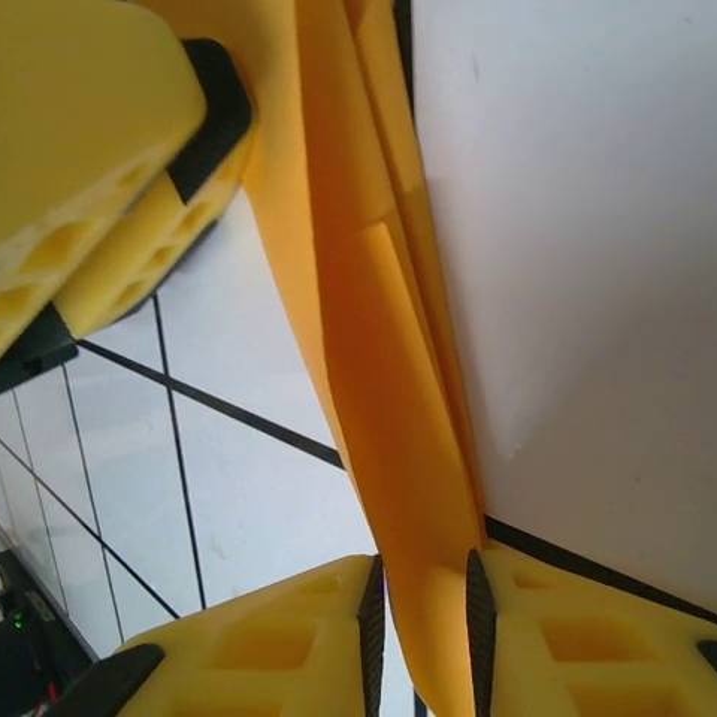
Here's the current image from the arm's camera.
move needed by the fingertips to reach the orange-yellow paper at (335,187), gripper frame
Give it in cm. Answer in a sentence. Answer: The move is 1.4 centimeters left, 5.6 centimeters up and 2.6 centimeters forward.
